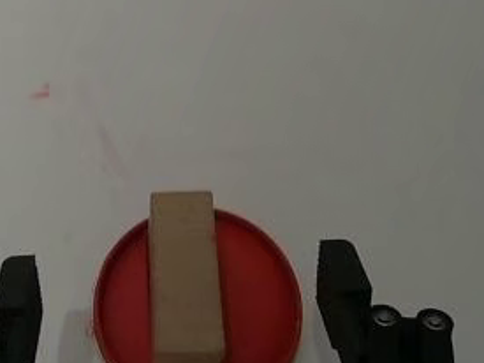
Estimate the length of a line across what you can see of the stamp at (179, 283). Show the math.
Physical size ≈ 2.1 cm
Edge pixels: (149, 285), (220, 282)
Size in the image = √((220 − 149)² + (285 − 282)²) = 71 px
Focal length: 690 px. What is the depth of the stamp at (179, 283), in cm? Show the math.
Depth = focal length × physical size ÷ size in the image = 690 × 2.1 ÷ 71 = 20.4 cm
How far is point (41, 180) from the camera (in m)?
0.251
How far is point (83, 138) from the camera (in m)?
0.261
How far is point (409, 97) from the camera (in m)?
0.277
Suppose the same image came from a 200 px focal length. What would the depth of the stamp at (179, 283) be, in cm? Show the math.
Depth = focal length × physical size ÷ size in the image = 200 × 2.1 ÷ 71 = 5.9 cm
